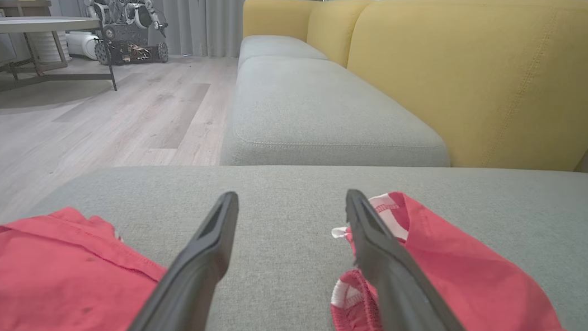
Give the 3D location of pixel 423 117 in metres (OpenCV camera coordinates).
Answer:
(0.402, -0.149, 0.852)

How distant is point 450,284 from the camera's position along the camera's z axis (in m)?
0.191

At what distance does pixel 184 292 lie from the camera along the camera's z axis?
0.212 feet

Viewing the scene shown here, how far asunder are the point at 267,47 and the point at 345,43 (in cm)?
54.1

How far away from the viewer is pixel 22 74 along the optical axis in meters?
2.074

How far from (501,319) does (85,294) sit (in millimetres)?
268

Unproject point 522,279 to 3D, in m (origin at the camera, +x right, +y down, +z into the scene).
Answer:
(0.161, 0.080, 0.186)

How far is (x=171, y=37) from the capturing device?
3308 mm

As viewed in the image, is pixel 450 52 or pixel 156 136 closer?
pixel 450 52

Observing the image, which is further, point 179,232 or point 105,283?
point 179,232

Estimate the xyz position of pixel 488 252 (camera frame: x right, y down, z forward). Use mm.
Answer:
(141, 64, 195)

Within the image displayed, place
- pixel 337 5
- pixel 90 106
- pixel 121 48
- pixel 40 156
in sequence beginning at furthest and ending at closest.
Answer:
pixel 121 48
pixel 337 5
pixel 90 106
pixel 40 156

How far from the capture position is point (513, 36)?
58.2 centimetres

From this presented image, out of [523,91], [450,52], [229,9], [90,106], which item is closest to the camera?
[523,91]

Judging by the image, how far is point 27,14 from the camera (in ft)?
6.791

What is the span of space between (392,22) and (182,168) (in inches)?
40.58

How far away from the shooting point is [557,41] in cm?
52.5

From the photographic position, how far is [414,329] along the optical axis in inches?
2.24

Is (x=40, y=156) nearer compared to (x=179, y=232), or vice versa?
(x=179, y=232)

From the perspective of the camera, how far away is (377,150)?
0.635 metres

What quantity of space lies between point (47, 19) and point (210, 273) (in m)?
2.384

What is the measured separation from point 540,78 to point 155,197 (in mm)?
744

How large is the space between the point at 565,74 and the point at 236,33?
344.5cm
